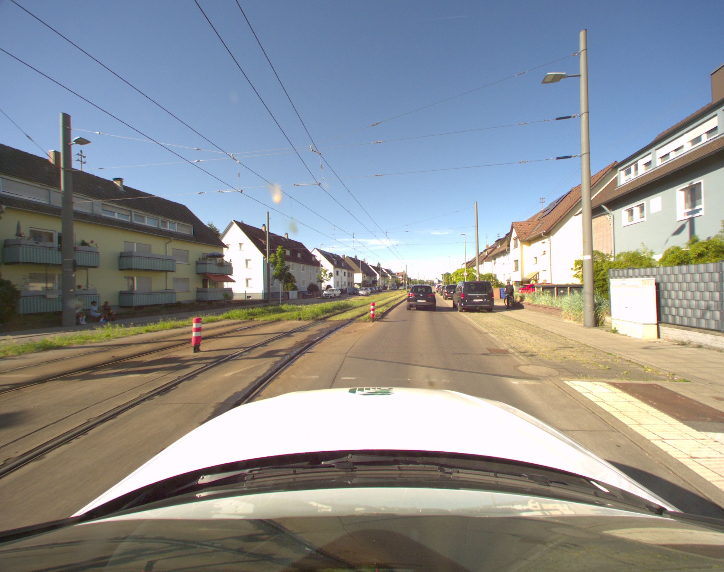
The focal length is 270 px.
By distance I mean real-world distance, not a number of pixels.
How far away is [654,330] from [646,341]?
1.97 ft

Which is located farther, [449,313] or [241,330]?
[449,313]

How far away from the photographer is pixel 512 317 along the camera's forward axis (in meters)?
12.8

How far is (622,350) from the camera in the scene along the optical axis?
6.03m

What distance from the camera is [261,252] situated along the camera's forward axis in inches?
1553

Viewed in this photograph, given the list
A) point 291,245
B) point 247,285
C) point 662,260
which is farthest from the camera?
point 291,245

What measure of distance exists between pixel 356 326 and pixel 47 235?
2174cm

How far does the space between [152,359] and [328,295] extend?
112ft

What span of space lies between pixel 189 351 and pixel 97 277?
2017cm

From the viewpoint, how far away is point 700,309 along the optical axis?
19.6ft

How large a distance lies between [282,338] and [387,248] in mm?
22064

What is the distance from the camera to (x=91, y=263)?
59.2 ft

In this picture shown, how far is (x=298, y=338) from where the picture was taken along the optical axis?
26.2 feet

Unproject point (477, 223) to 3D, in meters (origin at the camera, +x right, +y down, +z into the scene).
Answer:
(11.32, -6.20, 27.87)

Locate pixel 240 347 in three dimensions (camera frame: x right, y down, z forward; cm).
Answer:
(-327, 159, 697)

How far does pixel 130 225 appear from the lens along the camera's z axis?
2175cm

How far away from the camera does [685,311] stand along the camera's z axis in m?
6.34

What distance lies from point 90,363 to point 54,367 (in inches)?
19.3

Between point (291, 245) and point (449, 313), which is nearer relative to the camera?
point (449, 313)

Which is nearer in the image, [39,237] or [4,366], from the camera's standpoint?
[4,366]

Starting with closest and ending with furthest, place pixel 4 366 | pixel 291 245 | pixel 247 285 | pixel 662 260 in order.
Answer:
1. pixel 4 366
2. pixel 662 260
3. pixel 247 285
4. pixel 291 245

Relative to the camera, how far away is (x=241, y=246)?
1594 inches

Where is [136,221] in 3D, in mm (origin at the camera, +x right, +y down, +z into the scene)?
(-19354, -5226, 22730)
